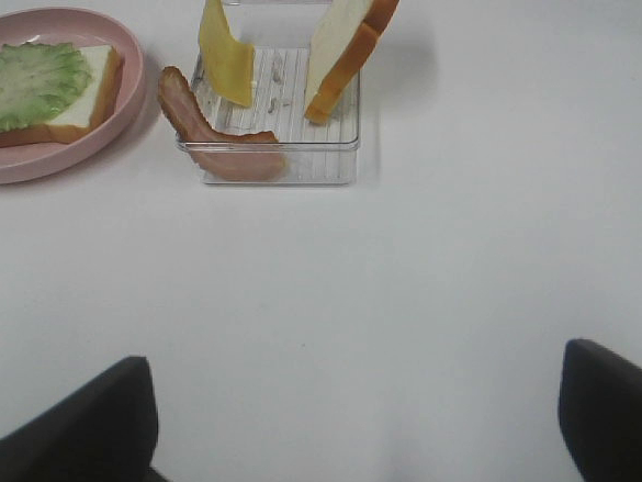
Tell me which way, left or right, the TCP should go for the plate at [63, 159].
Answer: Left
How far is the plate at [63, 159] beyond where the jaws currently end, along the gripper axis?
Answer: About 32.2 centimeters
